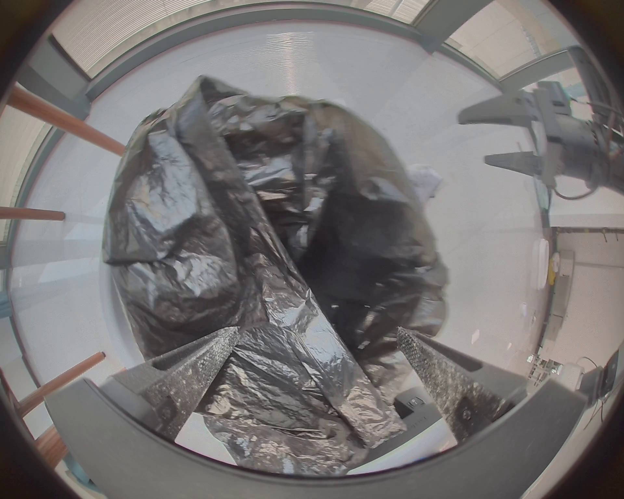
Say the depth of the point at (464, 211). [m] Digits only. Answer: 0.407
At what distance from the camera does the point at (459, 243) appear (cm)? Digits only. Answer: 40.9
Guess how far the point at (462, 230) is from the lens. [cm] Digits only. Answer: 41.0
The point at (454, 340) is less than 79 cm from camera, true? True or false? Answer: true
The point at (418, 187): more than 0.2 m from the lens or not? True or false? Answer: true
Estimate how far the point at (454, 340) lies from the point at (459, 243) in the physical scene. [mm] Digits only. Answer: 347
